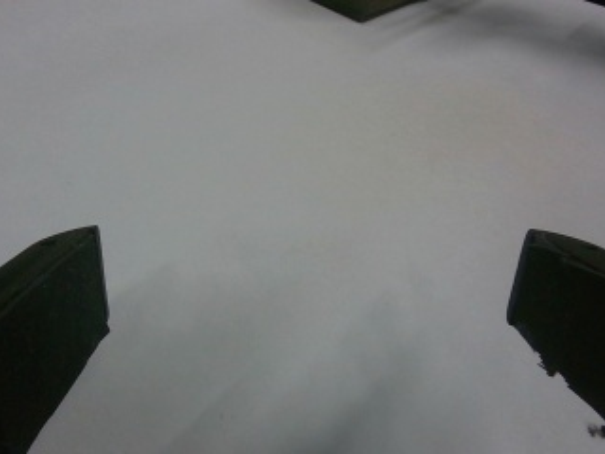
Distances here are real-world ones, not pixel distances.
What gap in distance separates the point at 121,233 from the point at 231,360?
2.86 inches

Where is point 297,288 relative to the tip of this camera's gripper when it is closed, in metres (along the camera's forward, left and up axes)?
(0.052, 0.002, -0.017)

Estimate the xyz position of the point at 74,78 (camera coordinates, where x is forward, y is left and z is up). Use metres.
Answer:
(0.238, 0.139, 0.090)

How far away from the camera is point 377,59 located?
320mm

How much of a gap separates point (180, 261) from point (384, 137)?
146 millimetres

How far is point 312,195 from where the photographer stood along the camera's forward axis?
0.669 feet

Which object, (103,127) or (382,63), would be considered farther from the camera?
(382,63)

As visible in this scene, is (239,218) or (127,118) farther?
(127,118)

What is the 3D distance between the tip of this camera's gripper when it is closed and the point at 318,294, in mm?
56

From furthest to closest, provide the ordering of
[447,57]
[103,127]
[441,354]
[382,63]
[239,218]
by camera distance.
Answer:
[447,57], [382,63], [103,127], [239,218], [441,354]

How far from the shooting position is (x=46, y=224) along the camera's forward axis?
16.4 cm

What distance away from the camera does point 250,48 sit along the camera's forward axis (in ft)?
0.980

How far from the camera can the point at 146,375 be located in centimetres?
13.2

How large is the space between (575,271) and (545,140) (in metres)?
0.237

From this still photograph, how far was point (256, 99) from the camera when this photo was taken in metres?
0.255

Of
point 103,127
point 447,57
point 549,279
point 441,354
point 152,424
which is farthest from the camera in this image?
point 447,57

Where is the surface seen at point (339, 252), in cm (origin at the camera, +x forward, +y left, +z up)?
(18.3, -1.6, -1.1)

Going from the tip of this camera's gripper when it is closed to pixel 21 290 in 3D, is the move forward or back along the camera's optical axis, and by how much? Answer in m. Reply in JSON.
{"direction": "back", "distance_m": 0.052}

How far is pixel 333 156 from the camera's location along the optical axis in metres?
0.228

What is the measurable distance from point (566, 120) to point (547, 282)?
0.895 ft

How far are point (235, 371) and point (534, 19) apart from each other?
0.471 meters

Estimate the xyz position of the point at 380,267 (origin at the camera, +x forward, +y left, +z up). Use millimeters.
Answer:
(181, -33, -18)

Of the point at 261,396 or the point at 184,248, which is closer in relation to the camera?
the point at 261,396

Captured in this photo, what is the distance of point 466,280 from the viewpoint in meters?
0.185

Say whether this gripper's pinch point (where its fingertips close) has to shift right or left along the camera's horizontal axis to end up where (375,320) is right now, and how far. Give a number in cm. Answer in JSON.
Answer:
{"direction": "right", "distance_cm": 2.8}

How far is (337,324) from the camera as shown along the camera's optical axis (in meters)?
0.159
